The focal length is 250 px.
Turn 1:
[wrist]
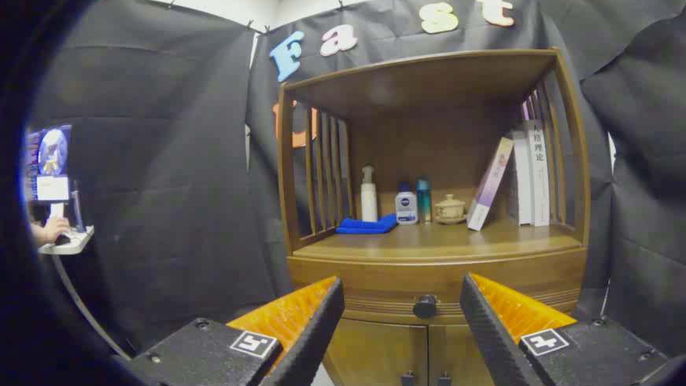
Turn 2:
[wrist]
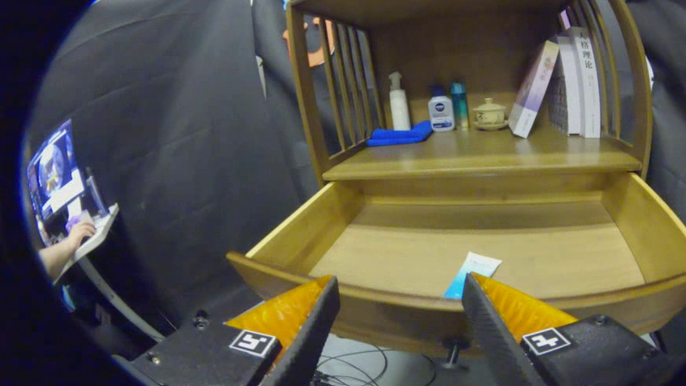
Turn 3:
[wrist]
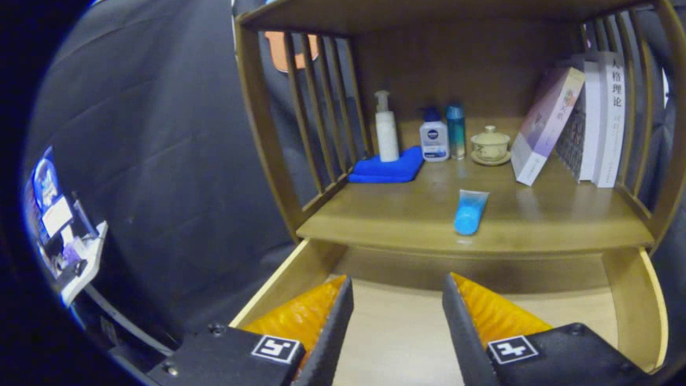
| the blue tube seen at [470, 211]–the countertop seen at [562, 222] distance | 13.5 cm |
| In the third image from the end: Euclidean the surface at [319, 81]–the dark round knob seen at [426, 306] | 50.2 cm |
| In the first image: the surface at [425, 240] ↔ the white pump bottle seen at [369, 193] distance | 28.1 cm |
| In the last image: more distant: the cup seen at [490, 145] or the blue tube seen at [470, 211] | the cup |
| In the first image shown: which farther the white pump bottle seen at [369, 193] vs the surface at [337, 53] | the surface at [337, 53] |
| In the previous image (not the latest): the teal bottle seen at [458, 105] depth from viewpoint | 55.2 cm |
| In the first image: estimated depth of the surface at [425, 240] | 49.2 cm |
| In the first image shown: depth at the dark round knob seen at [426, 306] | 33.2 cm |
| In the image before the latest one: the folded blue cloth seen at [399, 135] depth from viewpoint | 55.8 cm |
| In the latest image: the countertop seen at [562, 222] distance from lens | 23.5 cm |
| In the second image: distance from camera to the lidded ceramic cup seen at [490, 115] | 47.8 cm |
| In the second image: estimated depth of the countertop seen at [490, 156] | 34.2 cm |
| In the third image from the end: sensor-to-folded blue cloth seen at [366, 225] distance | 63.0 cm |
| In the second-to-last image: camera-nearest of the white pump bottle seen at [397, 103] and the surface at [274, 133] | the white pump bottle seen at [397, 103] |
